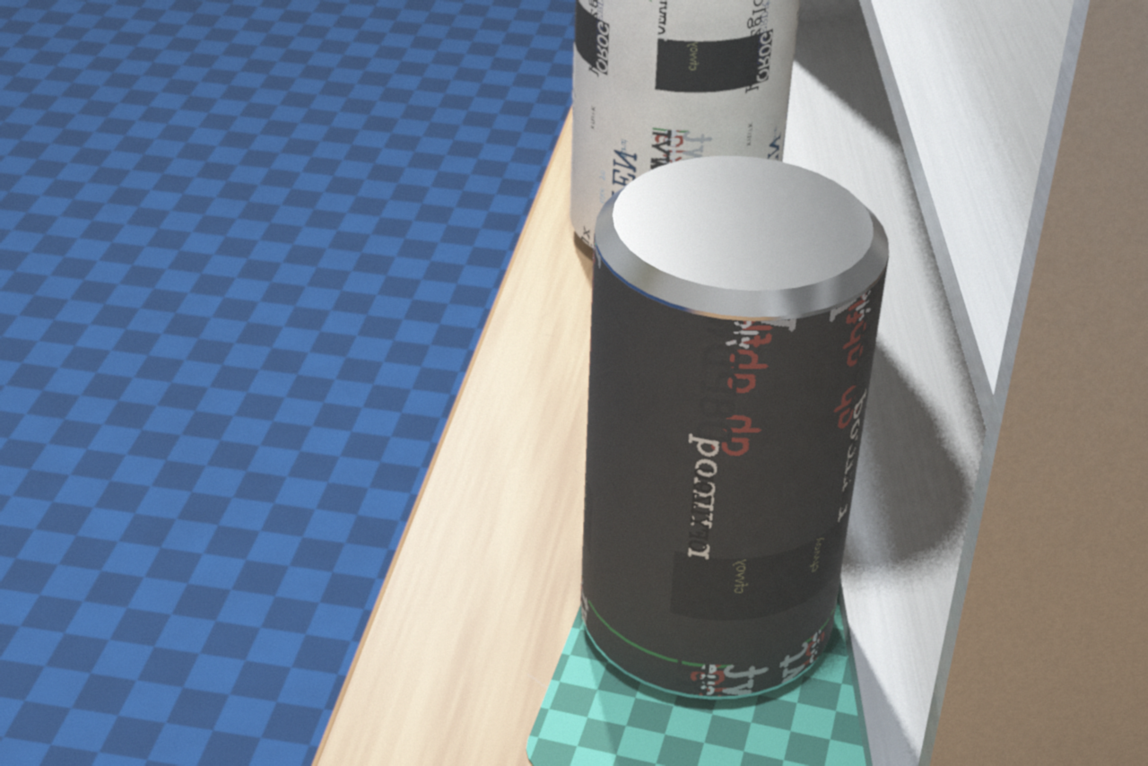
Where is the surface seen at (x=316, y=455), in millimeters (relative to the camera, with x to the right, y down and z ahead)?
(-266, 75, 1846)

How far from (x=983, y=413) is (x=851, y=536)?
17.1cm

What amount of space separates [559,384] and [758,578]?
0.493ft

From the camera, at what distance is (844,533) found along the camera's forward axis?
0.44m

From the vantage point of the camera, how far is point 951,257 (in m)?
0.35

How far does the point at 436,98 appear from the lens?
249.3 centimetres

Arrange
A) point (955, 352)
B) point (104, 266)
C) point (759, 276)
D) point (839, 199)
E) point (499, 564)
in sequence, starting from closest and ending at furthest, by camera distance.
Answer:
point (759, 276), point (839, 199), point (499, 564), point (955, 352), point (104, 266)

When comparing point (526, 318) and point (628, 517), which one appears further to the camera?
point (526, 318)

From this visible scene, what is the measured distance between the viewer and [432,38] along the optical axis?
8.686ft

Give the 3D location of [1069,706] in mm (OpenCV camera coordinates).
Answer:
(96, 63, 347)

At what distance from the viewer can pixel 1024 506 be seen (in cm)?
31.7

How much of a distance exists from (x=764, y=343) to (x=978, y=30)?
112 mm

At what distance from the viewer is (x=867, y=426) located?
1.734ft

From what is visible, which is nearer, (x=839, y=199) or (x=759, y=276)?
(x=759, y=276)

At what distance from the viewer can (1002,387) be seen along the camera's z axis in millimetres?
306

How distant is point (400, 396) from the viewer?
1.93 m

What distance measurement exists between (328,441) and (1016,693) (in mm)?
1557
